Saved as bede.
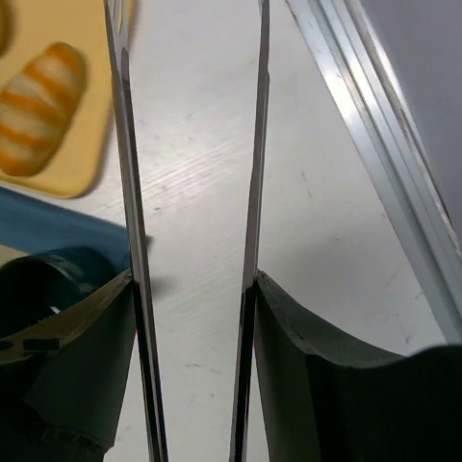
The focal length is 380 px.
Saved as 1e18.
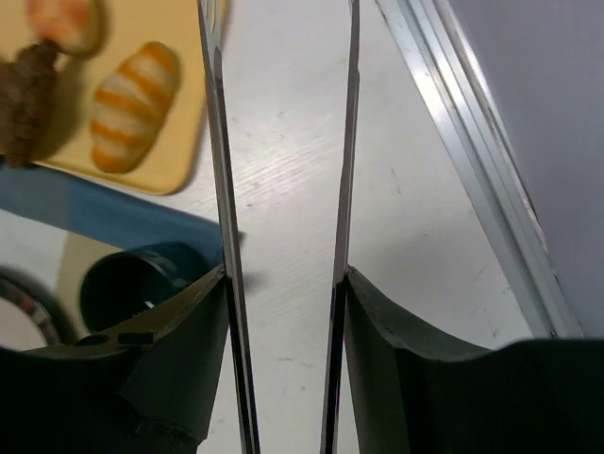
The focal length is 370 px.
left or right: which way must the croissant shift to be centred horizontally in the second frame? Right
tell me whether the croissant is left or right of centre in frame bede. Left
